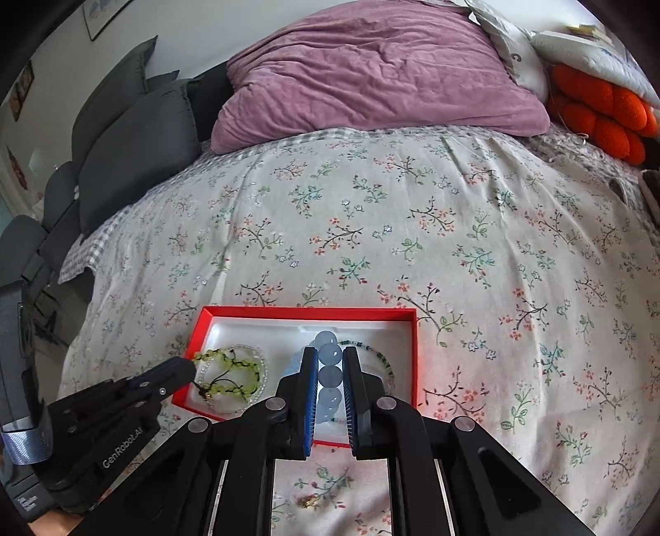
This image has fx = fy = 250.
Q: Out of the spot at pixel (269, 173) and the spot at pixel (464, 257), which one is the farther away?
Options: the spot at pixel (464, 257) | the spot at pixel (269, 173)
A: the spot at pixel (269, 173)
